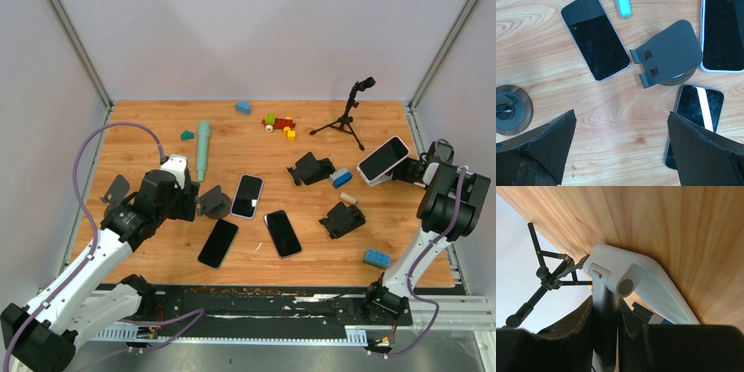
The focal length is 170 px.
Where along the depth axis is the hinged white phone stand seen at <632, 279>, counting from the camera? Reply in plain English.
The hinged white phone stand seen at <632, 279> sits about 9.5 cm away.
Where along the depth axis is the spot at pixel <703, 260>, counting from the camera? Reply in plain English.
The spot at pixel <703, 260> sits about 6.4 cm away.
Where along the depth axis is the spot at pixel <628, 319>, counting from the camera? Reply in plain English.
The spot at pixel <628, 319> sits about 8.9 cm away.
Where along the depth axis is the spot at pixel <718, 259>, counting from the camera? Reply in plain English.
The spot at pixel <718, 259> sits about 5.9 cm away.
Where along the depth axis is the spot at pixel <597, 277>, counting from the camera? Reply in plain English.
The spot at pixel <597, 277> sits about 10.2 cm away.
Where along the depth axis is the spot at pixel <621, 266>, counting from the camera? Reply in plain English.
The spot at pixel <621, 266> sits about 9.4 cm away.
